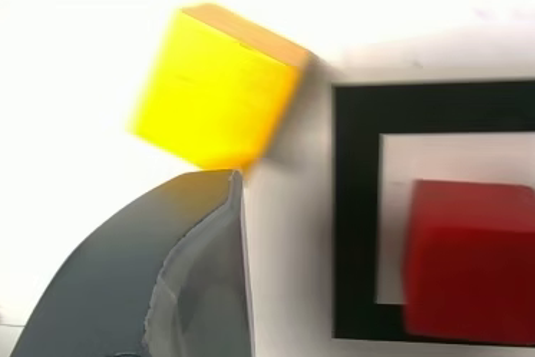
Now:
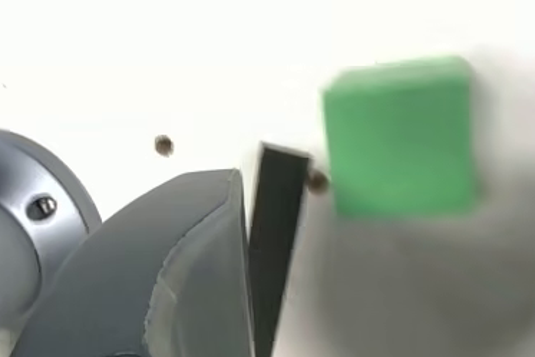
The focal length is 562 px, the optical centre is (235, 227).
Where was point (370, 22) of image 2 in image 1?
out of view
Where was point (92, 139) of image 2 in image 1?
out of view
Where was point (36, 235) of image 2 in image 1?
out of view
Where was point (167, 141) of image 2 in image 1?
out of view
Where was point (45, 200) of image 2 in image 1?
out of view
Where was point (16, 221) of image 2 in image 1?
out of view
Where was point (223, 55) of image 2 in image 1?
out of view
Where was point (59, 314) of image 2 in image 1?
on the gripper
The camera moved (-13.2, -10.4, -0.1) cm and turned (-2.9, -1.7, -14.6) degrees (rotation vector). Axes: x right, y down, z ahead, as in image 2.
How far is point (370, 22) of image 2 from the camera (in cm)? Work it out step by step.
Same point in image 1: out of view, so can't triangulate
Depth by eye ~ 18.5 cm
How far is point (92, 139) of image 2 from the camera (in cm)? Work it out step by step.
Same point in image 1: out of view, so can't triangulate
Depth by eye ~ 23.9 cm
